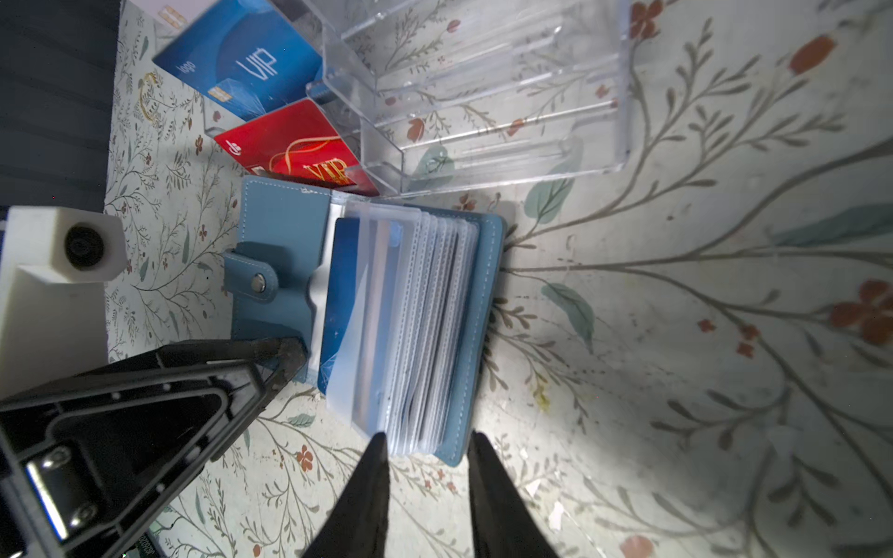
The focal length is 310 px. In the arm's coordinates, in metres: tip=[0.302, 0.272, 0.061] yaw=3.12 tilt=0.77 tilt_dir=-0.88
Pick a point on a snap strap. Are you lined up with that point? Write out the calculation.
Snap strap: pixel (254, 282)
Where the gripper would land, going straight down: (488, 404)
Gap right in the picture: about -0.121 m
Gap up in the picture: about 0.052 m
Picture right, in the arm's axes = (cos(yaw), sin(yaw)) = (cos(3.12), sin(3.12)) = (-1.000, 0.022)
Picture up, in the arm's axes = (-sin(yaw), cos(yaw)) = (-0.022, -1.000)
Move = gap right * picture right + gap up * picture up = -0.121 * (-1.000, 0.022) + 0.052 * (-0.022, -1.000) = (0.120, -0.055) m
New position = tip + move = (0.302, 0.272) + (0.120, -0.055) = (0.422, 0.217) m
Distance to move = sqrt(0.120^2 + (-0.055)^2) = 0.132 m
Lined up (within 0.02 m)? 0.132 >= 0.02, so no
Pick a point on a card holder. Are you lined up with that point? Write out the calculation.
Card holder: pixel (280, 227)
Where the gripper would land, going straight down: (488, 404)
Gap right in the picture: about -0.107 m
Gap up in the picture: about 0.081 m
Picture right, in the arm's axes = (cos(yaw), sin(yaw)) = (cos(3.12), sin(3.12)) = (-1.000, 0.022)
Picture up, in the arm's axes = (-sin(yaw), cos(yaw)) = (-0.022, -1.000)
Move = gap right * picture right + gap up * picture up = -0.107 * (-1.000, 0.022) + 0.081 * (-0.022, -1.000) = (0.105, -0.083) m
New position = tip + move = (0.302, 0.272) + (0.105, -0.083) = (0.407, 0.189) m
Distance to move = sqrt(0.105^2 + (-0.083)^2) = 0.134 m
Lined up (within 0.02 m)? 0.134 >= 0.02, so no
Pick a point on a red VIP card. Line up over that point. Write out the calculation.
Red VIP card: pixel (299, 150)
Where the gripper would land, going straight down: (488, 404)
Gap right in the picture: about -0.084 m
Gap up in the picture: about 0.114 m
Picture right, in the arm's axes = (cos(yaw), sin(yaw)) = (cos(3.12), sin(3.12)) = (-1.000, 0.022)
Picture up, in the arm's axes = (-sin(yaw), cos(yaw)) = (-0.022, -1.000)
Move = gap right * picture right + gap up * picture up = -0.084 * (-1.000, 0.022) + 0.114 * (-0.022, -1.000) = (0.081, -0.116) m
New position = tip + move = (0.302, 0.272) + (0.081, -0.116) = (0.383, 0.156) m
Distance to move = sqrt(0.081^2 + (-0.116)^2) = 0.141 m
Already lined up (within 0.02 m)? 0.141 >= 0.02, so no
